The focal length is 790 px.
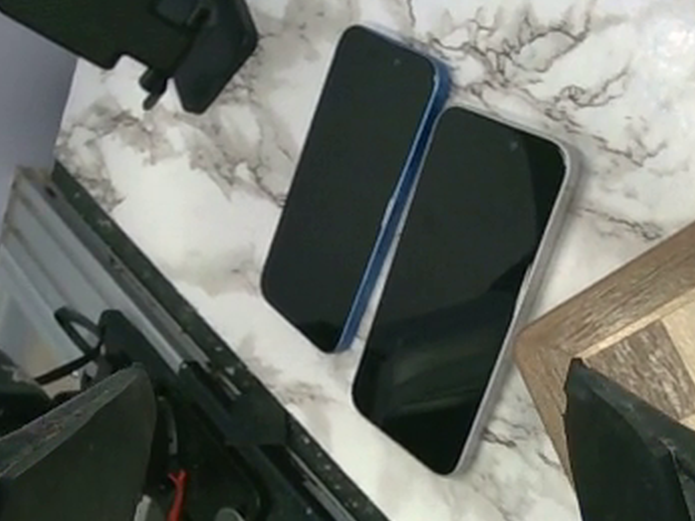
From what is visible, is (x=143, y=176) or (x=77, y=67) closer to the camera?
(x=143, y=176)

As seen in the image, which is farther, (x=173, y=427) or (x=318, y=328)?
(x=173, y=427)

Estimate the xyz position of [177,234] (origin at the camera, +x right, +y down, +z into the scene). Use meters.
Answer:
(-0.104, -0.016, 0.492)

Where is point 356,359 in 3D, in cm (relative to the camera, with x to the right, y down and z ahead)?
(0.5, 4.7, 37.5)

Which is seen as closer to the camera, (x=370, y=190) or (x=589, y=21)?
(x=589, y=21)

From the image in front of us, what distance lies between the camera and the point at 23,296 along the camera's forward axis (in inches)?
25.59

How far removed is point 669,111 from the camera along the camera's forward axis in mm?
271

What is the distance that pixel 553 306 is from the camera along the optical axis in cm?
29.9

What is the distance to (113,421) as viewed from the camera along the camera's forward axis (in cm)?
13.1

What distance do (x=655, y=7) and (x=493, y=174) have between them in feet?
0.275

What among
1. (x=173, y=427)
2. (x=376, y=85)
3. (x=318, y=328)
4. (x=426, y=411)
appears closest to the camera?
(x=426, y=411)

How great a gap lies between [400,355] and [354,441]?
0.187 ft

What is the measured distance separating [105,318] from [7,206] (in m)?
0.197

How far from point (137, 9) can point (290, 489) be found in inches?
10.31

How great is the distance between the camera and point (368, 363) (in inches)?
14.16

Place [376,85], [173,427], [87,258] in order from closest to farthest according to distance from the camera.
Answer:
[376,85]
[173,427]
[87,258]

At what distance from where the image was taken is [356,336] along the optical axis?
1.232 feet

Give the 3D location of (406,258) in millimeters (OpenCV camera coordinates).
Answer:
(26, -1, 344)

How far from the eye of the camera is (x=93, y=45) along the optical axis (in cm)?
43.1

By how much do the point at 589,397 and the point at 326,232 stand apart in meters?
0.264

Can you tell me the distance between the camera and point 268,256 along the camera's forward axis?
41.6 centimetres

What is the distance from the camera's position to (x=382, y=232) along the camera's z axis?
355mm

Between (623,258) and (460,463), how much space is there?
107mm
